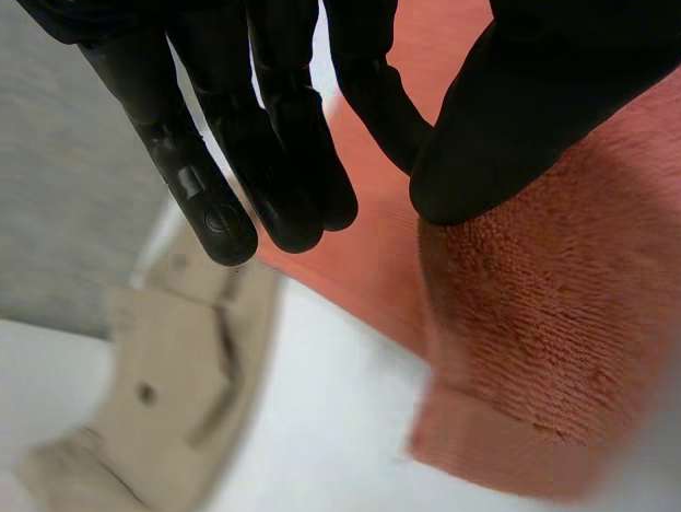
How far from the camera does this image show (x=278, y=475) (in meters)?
0.280

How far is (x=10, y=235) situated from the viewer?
610 mm

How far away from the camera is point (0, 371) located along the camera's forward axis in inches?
20.69

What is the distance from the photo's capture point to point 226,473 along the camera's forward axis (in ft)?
0.994

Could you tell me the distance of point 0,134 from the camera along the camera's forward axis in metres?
0.573

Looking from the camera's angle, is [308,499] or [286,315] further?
[286,315]

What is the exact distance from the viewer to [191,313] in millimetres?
368

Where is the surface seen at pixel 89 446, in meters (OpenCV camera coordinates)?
(-0.229, 0.174, 0.390)

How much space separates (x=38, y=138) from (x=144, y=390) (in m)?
0.439

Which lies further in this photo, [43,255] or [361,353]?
[43,255]

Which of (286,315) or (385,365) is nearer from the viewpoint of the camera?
(385,365)

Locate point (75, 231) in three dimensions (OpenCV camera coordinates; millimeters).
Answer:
(-402, -37, 652)

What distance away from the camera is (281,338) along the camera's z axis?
31.8 cm

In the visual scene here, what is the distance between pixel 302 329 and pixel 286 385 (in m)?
0.040

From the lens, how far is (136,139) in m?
0.660

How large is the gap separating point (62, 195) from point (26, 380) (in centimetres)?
26.4

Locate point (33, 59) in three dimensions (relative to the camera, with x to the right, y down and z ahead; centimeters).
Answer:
(-40.7, -26.0, 56.8)

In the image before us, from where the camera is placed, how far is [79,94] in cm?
60.5

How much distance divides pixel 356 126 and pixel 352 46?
0.203m

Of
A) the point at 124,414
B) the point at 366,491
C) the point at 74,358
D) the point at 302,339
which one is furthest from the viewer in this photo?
the point at 74,358

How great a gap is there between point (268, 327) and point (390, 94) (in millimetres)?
217

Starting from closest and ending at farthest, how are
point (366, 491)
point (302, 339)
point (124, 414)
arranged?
point (366, 491) → point (302, 339) → point (124, 414)

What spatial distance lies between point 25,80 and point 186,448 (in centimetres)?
54.3
